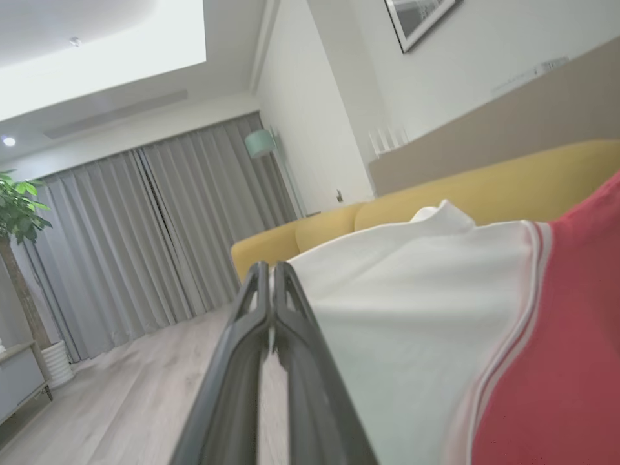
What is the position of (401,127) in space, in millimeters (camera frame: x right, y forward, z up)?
(541, 1993, 629)

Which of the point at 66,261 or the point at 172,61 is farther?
the point at 66,261

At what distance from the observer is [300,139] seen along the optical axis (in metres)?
2.821

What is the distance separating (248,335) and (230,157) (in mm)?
3774

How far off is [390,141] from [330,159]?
1.745 ft

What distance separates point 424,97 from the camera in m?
1.741

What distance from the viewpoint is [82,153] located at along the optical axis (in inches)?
122.96

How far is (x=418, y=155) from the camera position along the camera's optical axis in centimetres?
155.8

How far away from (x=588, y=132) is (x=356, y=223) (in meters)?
0.984

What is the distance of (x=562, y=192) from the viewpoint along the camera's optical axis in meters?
0.736

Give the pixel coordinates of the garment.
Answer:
(598,335)

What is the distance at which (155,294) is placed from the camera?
3.327m

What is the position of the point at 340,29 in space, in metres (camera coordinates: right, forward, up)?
(0.184, 1.989, 1.242)

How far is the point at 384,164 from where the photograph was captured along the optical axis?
6.064ft

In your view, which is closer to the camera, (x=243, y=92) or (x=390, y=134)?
(x=390, y=134)

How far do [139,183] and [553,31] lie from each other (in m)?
3.489

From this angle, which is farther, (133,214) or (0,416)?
(133,214)

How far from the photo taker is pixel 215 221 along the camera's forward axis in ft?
11.619
